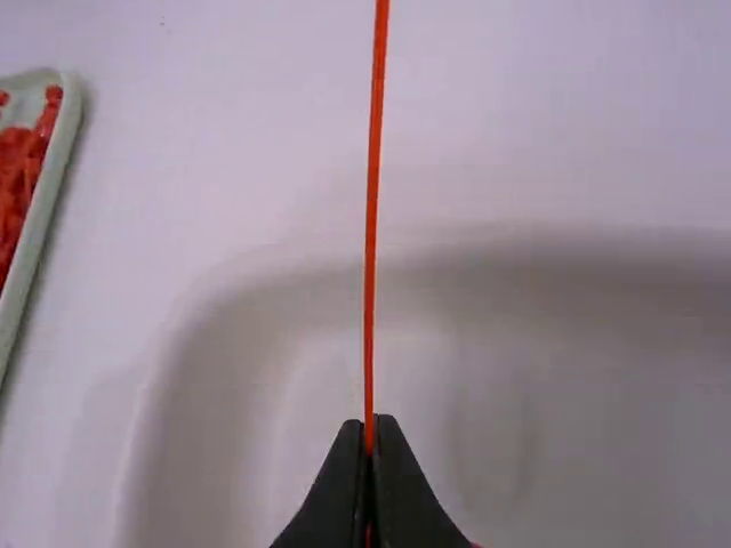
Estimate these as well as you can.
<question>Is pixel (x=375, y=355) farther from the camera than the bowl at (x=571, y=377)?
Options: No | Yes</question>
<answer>Yes</answer>
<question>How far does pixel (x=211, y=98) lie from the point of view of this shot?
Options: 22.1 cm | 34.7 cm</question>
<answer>22.1 cm</answer>
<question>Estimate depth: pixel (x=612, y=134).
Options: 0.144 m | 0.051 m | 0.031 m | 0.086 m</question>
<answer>0.144 m</answer>
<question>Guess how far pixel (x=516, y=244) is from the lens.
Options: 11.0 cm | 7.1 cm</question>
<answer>11.0 cm</answer>
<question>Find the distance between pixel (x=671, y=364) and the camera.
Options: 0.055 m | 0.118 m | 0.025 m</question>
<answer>0.118 m</answer>
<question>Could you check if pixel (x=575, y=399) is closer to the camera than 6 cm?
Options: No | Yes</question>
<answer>No</answer>
